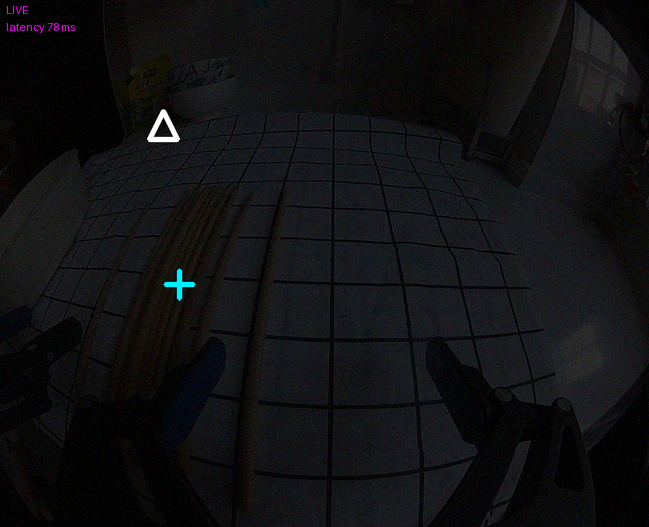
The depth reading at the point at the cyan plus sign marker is 151 mm.
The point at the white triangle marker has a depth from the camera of 382 mm.
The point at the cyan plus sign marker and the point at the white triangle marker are 479 mm apart.
